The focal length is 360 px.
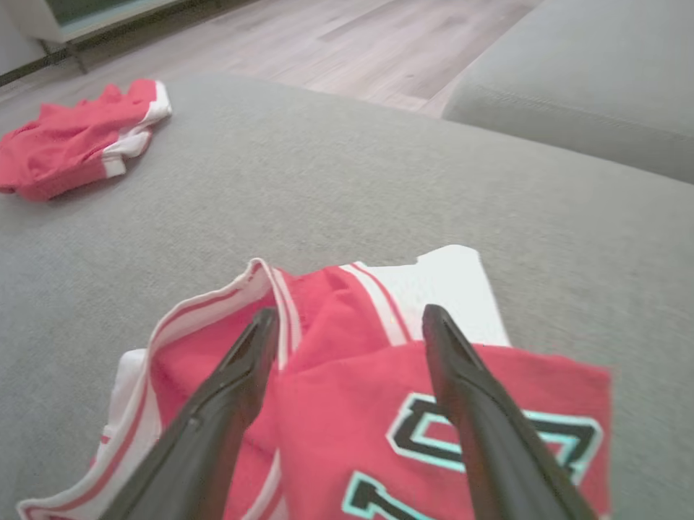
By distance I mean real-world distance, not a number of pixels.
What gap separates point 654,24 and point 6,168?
89.0 centimetres

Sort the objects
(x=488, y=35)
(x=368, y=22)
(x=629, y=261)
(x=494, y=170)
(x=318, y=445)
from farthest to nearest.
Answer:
(x=368, y=22), (x=488, y=35), (x=494, y=170), (x=629, y=261), (x=318, y=445)

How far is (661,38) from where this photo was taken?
0.54 meters

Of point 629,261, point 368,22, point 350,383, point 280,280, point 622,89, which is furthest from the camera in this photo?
point 368,22

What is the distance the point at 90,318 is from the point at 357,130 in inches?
11.39

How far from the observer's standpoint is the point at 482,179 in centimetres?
29.9

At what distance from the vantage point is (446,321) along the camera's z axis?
95 millimetres

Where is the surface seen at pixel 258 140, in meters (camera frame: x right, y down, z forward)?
(-0.090, -0.121, 0.370)

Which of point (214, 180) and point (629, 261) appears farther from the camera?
point (214, 180)

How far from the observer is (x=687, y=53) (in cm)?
50.2

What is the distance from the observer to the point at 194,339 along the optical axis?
172 millimetres

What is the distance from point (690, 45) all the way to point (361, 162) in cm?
57.0

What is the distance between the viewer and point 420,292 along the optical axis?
0.20 metres

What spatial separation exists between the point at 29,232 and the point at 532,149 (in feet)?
1.51

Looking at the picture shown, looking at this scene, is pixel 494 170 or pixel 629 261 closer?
pixel 629 261

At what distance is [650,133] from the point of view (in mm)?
441

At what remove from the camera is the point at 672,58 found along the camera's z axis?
492mm

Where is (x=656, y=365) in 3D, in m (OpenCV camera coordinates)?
(0.163, 0.055, 0.180)

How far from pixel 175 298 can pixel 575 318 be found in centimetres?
25.1

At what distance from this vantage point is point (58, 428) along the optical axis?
0.20 metres

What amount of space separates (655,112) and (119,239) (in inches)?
23.93

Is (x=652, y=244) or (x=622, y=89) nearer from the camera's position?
(x=652, y=244)

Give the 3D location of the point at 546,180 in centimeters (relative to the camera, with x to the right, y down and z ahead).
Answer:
(16.2, -6.5, 29.5)
